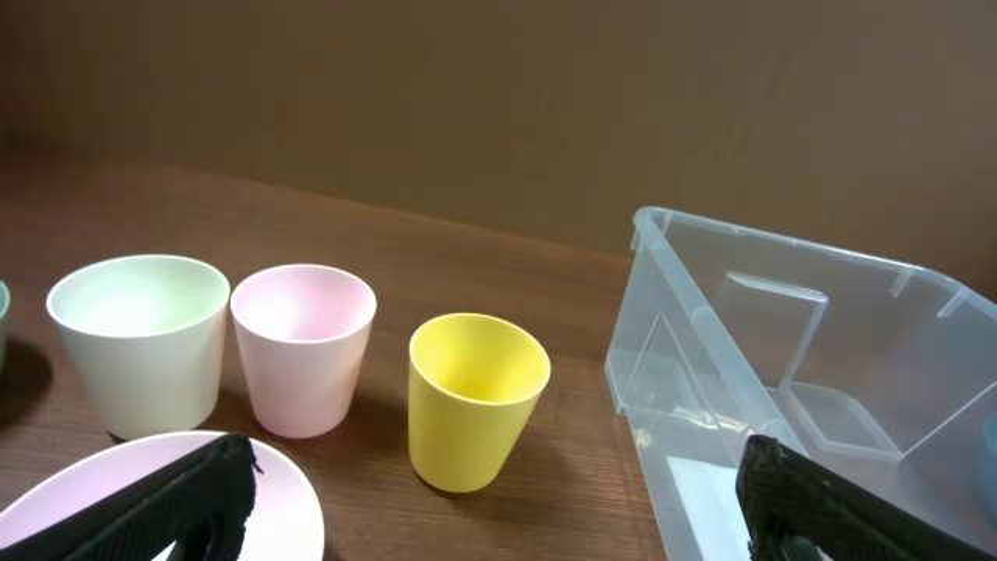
How far does the container seen at x=778, y=351 sit from the gripper fingertips? Give it in meters. 0.418 meters
